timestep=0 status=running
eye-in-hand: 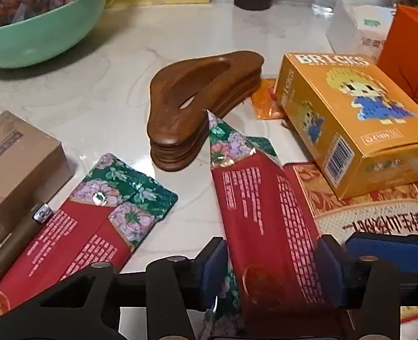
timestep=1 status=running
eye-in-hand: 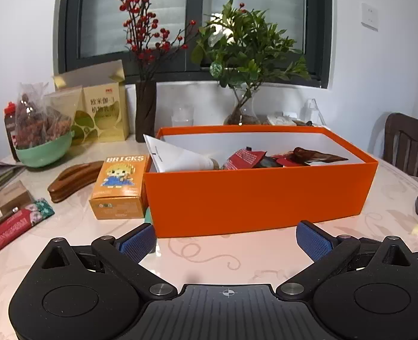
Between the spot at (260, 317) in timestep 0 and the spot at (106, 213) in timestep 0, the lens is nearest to the spot at (260, 317) in timestep 0.
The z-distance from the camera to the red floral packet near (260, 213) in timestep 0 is 17.4 centimeters.
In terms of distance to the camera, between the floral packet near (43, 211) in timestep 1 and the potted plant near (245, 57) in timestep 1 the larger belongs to the potted plant.
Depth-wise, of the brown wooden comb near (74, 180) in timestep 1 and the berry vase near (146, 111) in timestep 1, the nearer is the brown wooden comb.
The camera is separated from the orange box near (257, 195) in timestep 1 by 25.4 centimeters.
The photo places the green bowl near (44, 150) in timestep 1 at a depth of 41.9 centimeters.
